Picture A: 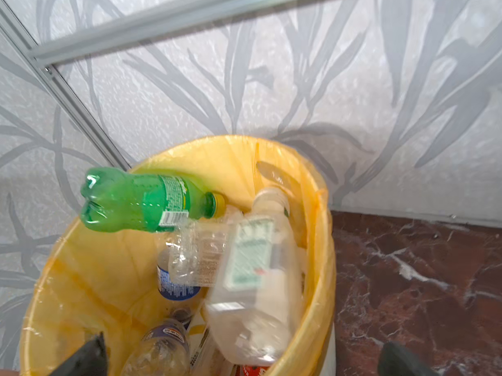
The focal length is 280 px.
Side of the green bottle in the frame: left.
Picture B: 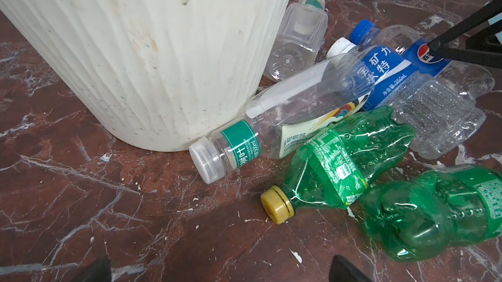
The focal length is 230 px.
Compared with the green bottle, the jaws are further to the left in the image.
